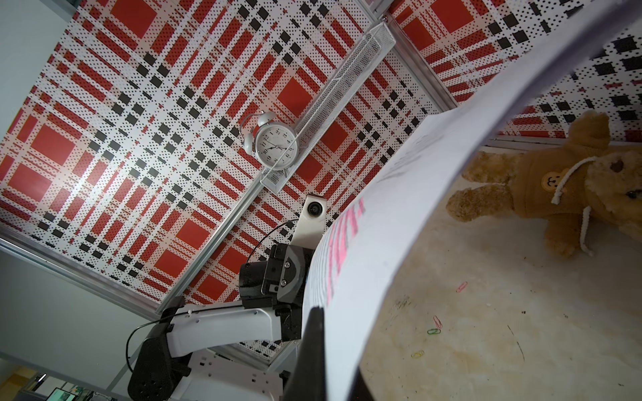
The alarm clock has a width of 110 millimeters.
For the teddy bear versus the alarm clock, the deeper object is the alarm clock.
